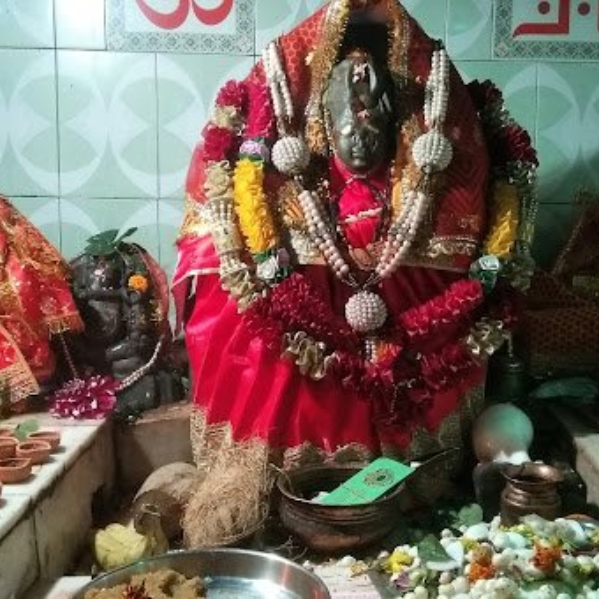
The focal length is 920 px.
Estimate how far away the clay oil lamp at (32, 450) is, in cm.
252.9
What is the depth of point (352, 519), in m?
2.45
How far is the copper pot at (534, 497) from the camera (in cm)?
256.1
